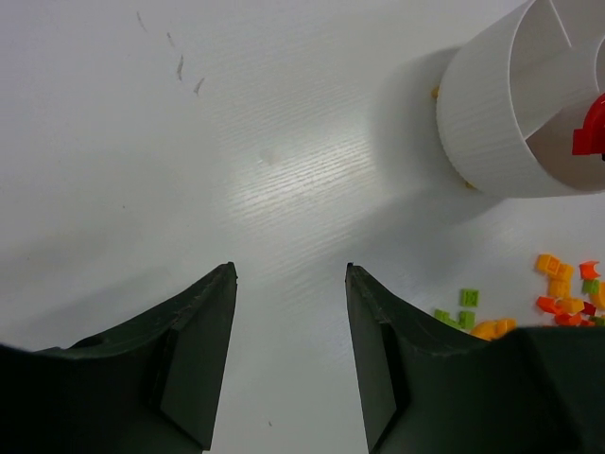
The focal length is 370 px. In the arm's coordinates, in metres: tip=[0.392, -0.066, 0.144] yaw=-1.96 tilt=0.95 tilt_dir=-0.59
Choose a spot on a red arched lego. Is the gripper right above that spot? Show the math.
Red arched lego: at (589, 139)
Where the gripper would land: (246, 261)
Offset right in the image ~ 0.196 m
Offset up in the image ~ 0.076 m
Image right, in the arm's axes = (cos(yaw), sin(yaw)) = (cos(-1.96), sin(-1.96)) = (-0.379, -0.925)
Image up, in the arm's axes = (-sin(yaw), cos(yaw)) = (0.925, -0.379)
Move = offset right * image right + offset up * image up = 0.196 * (-0.379, -0.925) + 0.076 * (0.925, -0.379) = (-0.004, -0.210) m
Goal = tip + move = (0.392, -0.066) + (-0.004, -0.210) = (0.388, -0.276) m
Distance to move = sqrt((-0.004)**2 + (-0.210)**2) = 0.210 m
Lined up (within 0.02 m)? 0.210 >= 0.02, so no
